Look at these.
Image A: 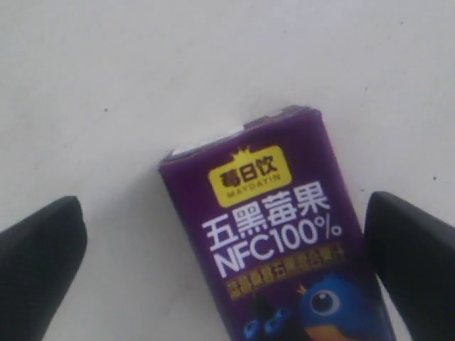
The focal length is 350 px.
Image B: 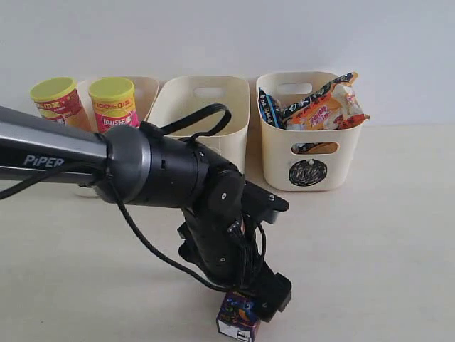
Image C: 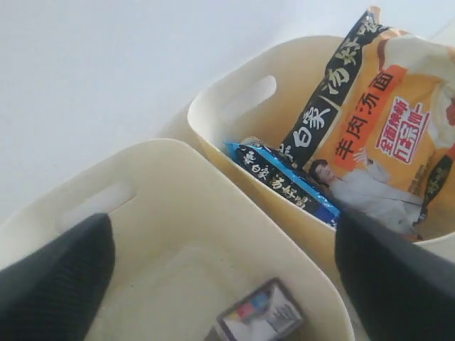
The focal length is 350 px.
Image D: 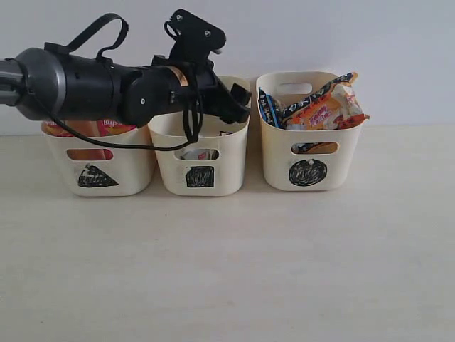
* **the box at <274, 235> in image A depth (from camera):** 10.2 centimetres
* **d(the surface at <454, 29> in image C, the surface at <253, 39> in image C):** 44.0 centimetres
